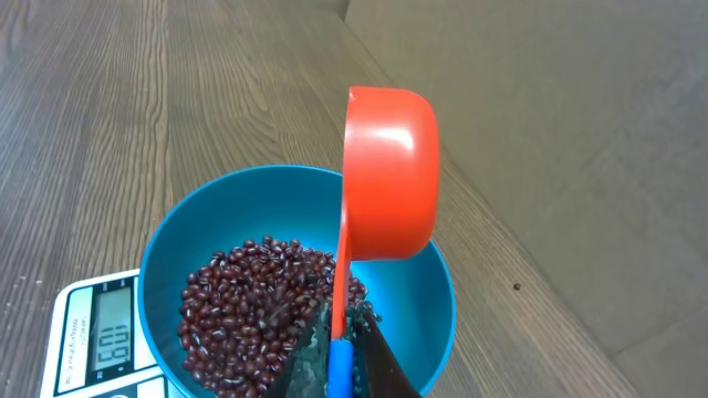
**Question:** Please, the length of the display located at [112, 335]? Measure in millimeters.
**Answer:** 49

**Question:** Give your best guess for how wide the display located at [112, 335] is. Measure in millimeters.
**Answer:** 21

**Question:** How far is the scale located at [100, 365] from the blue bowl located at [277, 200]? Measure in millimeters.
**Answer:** 144

